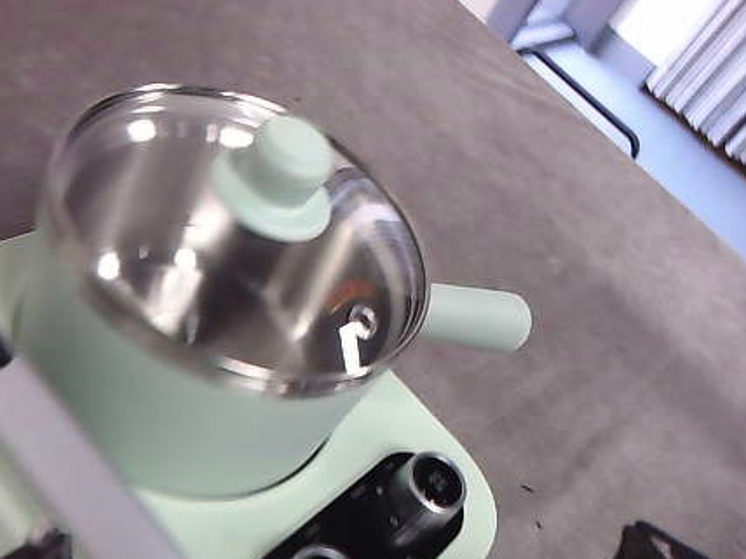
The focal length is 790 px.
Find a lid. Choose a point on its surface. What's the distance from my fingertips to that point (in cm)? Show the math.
Where the fingertips would meet: at (354, 551), depth: about 12.3 cm
Lid: at (220, 228), depth: about 29.9 cm
Forward = object depth - fingertip depth = 29.9 - 12.3 = 17.6 cm
Right of the fingertips: about -4.9 cm
Down from the fingertips: about -8.0 cm
Straight-line distance = sqrt(forward^2 + right^2 + down^2) = sqrt(17.6^2 + (-4.9)^2 + (-8.0)^2) = 19.9 cm
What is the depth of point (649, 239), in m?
0.79
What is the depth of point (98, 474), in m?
0.24
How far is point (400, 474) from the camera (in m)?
0.38
